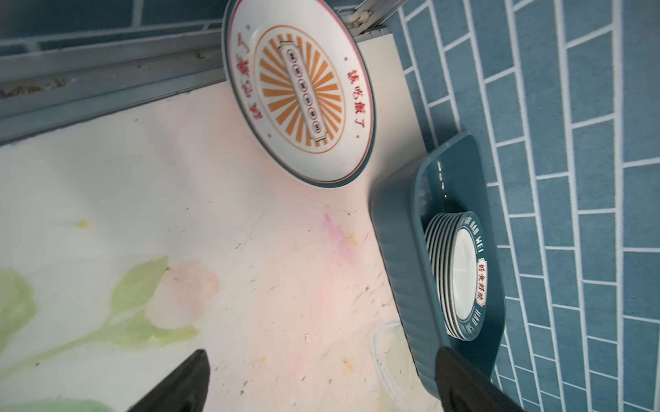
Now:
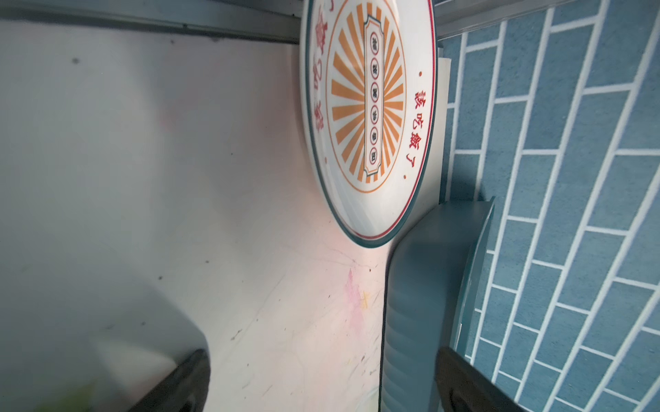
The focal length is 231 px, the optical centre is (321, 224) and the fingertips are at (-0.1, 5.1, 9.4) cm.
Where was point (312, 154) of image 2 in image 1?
[251, 131]
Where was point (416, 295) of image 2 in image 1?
[390, 222]
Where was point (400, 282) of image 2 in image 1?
[379, 219]
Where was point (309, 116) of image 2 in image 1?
[244, 112]
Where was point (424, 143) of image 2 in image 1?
[369, 107]
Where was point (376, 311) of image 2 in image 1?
[370, 249]
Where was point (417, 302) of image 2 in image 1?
[392, 228]
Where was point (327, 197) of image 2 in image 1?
[275, 158]
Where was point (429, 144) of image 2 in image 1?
[374, 105]
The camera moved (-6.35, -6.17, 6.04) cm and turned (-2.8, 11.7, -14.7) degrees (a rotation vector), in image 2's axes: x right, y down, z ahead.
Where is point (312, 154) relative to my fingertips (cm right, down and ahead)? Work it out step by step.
Match in image 1: (251, 131)
Lens distortion: small
With the camera's turn undone = (251, 131) rotated by (2.8, -11.7, 14.7) degrees = (225, 87)
Parallax in x = 225 − 312 = -87 px
Pixels from centre = 225 − 321 = -96 px
Depth = (focal length × move right − pixels from centre × move ahead) ÷ parallax = (231 × (-6.35) − (-96) × 6.04) ÷ (-87) = (-1466.85 − (-579.84)) ÷ (-87) = -887.01 ÷ (-87) = 10.2 cm
Right of the camera ≈ -0.4 cm
Down from the camera ≈ -2.9 cm
Offset = (right, down, depth) − fingertips = (-0.4, -2.9, 10.2) − (-0.1, 5.1, 9.4) = (-0.3, -8.0, 0.8) cm
Between the fingers? no
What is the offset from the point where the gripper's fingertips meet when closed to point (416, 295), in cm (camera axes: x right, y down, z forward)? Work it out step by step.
Match in image 1: (390, 222)
Lens distortion: small
With the camera's turn undone = (390, 222) rotated by (2.8, -11.7, 14.7) degrees = (341, 222)
Parallax in x = 341 − 416 = -75 px
Pixels from centre = 341 − 321 = 20 px
Depth = (focal length × move right − pixels from centre × move ahead) ÷ parallax = (231 × (-6.35) − 20 × 6.04) ÷ (-75) = (-1466.85 − 120.8) ÷ (-75) = -1587.65 ÷ (-75) = 21.2 cm
Right of the camera ≈ 8.8 cm
Down from the camera ≈ 6.1 cm
Offset = (right, down, depth) − fingertips = (8.8, 6.1, 21.2) − (-0.1, 5.1, 9.4) = (8.9, 1.0, 11.8) cm
Between the fingers? no
